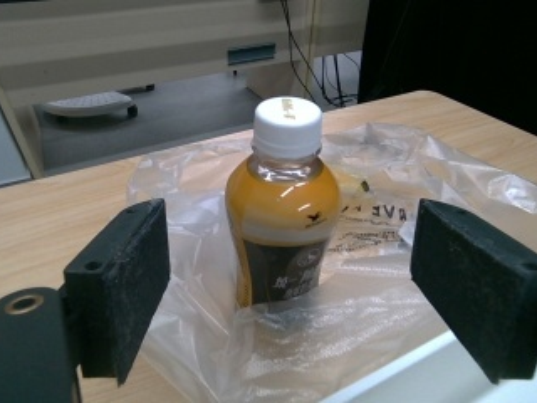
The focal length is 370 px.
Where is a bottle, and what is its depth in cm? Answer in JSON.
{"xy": [282, 195], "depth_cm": 16.4}
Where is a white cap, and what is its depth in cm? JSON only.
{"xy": [287, 115], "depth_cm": 15.5}
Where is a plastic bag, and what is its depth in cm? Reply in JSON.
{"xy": [284, 350], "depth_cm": 15.4}
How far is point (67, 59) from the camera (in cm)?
119.4
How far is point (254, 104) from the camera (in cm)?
198.3
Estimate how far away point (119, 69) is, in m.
1.287
